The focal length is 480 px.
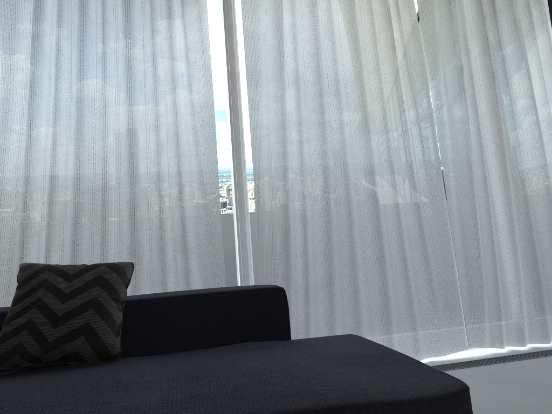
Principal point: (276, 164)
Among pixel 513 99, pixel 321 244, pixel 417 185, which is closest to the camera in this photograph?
pixel 321 244

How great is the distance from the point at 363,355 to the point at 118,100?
1860 mm

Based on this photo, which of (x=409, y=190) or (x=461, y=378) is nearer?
(x=461, y=378)

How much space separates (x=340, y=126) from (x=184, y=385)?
1804 millimetres

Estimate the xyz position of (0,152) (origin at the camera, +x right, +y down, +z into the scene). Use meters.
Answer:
(-1.38, -0.06, 2.38)

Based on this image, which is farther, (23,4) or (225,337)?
(23,4)

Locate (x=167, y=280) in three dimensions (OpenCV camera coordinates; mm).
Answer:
(-548, 588, 2413)

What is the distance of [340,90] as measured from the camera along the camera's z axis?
2.75 metres

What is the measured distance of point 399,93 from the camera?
2779mm

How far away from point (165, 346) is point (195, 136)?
1167 mm

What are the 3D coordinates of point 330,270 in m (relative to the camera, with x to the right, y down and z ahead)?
(0.29, 0.56, 2.51)

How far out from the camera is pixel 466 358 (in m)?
2.54

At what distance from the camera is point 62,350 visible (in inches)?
58.9

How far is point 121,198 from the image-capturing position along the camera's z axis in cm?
249

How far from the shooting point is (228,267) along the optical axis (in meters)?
2.60

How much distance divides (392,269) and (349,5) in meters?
1.55

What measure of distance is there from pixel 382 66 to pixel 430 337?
5.14 feet

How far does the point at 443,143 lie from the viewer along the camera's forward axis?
2.81 metres

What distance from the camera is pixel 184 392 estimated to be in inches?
44.1

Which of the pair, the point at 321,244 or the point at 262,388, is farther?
the point at 321,244

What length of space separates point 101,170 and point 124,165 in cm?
12

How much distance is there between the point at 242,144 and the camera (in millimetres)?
2720

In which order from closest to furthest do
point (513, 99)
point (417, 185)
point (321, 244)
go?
point (321, 244) < point (417, 185) < point (513, 99)
